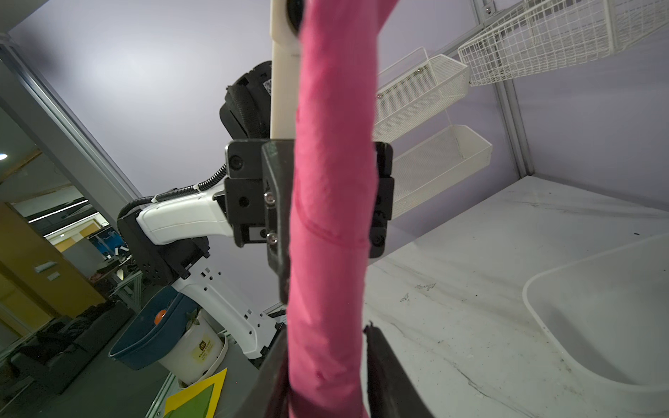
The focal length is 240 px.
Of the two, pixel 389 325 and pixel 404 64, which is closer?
pixel 389 325

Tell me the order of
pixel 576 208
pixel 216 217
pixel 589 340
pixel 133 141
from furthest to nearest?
pixel 133 141
pixel 576 208
pixel 589 340
pixel 216 217

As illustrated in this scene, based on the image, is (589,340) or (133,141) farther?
(133,141)

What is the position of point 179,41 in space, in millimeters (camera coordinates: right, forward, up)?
(-377, 563, 383)

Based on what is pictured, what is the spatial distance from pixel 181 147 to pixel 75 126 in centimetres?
24.4

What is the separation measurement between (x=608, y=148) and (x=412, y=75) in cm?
43.0

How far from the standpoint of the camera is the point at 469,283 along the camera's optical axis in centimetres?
51.7

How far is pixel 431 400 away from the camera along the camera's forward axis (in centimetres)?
38.4

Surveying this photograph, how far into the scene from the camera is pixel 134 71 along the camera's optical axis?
0.574 meters

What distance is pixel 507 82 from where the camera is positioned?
636 mm

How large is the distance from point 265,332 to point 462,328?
14.37 inches

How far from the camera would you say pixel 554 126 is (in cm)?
58.7

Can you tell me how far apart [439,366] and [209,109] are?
29.02 inches

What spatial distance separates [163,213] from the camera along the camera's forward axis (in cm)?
33.7

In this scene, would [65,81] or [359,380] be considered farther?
[65,81]

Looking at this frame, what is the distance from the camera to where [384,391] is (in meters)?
0.066

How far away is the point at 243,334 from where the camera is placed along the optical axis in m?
0.440

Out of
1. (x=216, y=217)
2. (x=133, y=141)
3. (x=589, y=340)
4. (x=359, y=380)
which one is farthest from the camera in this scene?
(x=133, y=141)

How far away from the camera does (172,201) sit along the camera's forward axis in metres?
0.337

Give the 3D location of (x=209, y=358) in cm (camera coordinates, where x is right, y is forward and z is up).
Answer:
(-37.2, 70.9, -41.4)

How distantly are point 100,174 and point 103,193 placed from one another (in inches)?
2.41

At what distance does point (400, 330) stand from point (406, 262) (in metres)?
0.195

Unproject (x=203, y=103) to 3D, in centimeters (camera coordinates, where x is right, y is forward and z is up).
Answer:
(-34.3, 61.1, 25.8)
